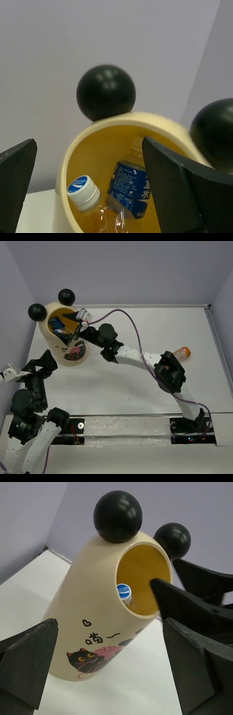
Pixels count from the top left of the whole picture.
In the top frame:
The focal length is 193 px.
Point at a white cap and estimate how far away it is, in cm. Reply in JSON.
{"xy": [83, 188], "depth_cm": 18.8}
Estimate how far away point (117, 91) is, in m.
0.199
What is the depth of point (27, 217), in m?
0.433
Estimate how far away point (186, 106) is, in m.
0.604
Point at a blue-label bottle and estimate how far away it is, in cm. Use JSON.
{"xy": [133, 187], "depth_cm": 25.4}
